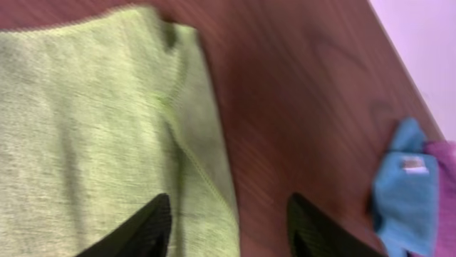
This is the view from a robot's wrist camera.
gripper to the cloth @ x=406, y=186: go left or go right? right
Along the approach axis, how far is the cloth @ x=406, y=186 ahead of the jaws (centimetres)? 15.5 cm
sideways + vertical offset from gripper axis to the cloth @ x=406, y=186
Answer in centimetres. right: 22.0 cm and down: 11.1 cm
